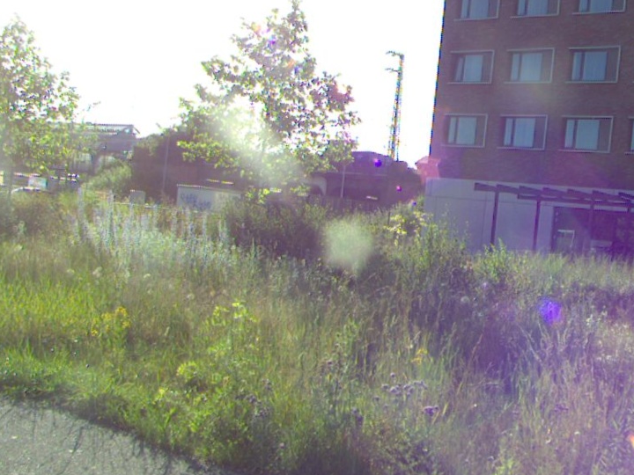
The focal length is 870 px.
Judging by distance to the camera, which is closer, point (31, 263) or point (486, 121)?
point (31, 263)

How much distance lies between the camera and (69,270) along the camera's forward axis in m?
11.7

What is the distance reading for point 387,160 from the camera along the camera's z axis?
70.7m

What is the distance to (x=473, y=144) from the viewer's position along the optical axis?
41693 mm

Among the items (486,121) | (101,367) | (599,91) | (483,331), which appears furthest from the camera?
(486,121)

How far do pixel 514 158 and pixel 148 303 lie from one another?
108 feet

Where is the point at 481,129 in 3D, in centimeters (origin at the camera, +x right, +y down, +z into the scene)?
(799, -503, 4149)

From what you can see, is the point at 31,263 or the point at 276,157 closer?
the point at 31,263

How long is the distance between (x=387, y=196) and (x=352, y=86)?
4700cm

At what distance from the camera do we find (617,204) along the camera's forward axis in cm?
3232

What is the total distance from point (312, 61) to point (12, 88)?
34.5ft

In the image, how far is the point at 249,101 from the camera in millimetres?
18062

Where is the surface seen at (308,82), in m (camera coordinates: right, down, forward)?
(-0.11, -2.92, 17.26)

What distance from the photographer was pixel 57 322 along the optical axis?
8.44 metres

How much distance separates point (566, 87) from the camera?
1511 inches

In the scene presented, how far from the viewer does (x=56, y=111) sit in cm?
2496

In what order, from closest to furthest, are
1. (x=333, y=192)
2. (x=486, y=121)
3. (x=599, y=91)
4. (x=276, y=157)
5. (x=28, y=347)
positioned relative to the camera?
1. (x=28, y=347)
2. (x=276, y=157)
3. (x=599, y=91)
4. (x=486, y=121)
5. (x=333, y=192)

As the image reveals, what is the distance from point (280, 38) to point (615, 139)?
2277 centimetres

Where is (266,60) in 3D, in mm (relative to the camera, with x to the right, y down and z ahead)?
(-903, -3230, 16861)

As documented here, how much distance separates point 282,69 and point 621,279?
730cm

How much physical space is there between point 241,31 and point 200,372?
12.5 meters

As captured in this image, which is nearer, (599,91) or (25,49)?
(25,49)

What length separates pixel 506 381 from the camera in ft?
24.7
